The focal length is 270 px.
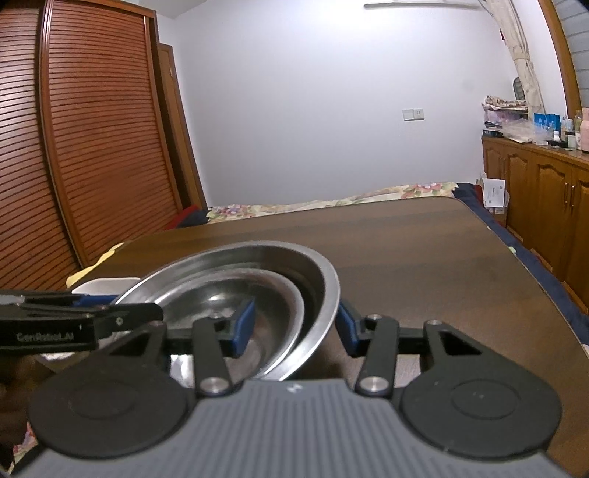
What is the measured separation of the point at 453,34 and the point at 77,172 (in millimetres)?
2602

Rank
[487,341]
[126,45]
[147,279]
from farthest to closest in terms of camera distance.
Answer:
[126,45] → [147,279] → [487,341]

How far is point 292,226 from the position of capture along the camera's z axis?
417 millimetres

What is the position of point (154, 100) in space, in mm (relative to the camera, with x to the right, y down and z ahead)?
(-770, -765, 1168)

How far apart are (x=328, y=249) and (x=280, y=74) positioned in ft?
6.83

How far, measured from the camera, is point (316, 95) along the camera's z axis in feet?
6.25

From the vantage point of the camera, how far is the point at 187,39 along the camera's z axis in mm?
1855

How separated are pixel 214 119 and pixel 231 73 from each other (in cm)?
44.4

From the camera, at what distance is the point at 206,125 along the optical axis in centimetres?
219.3

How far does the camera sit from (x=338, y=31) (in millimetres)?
1639

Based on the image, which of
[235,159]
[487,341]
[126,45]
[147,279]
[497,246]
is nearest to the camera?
[487,341]

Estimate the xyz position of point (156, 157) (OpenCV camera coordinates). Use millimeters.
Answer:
(-732, -441, 1227)

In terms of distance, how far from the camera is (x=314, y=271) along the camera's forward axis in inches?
6.10

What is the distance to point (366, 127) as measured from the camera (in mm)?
1937

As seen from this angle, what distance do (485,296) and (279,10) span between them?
8.077 ft

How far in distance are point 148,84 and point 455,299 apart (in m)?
1.59

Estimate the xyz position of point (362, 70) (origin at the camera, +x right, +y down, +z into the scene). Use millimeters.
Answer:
(507, -1323, 1745)

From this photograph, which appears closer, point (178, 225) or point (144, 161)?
point (144, 161)

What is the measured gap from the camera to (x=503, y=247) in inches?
8.97

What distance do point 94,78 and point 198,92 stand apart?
1447 mm

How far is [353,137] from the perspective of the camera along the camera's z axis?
6.545 feet

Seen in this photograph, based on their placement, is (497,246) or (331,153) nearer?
(497,246)

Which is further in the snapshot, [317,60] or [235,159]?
[235,159]
